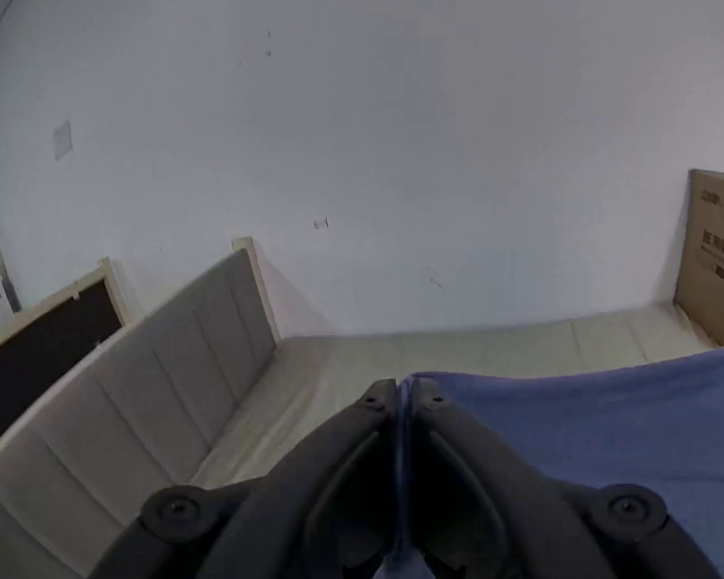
[INFO] deeper of the point at (389, 75) and the point at (153, 333): The point at (389, 75)
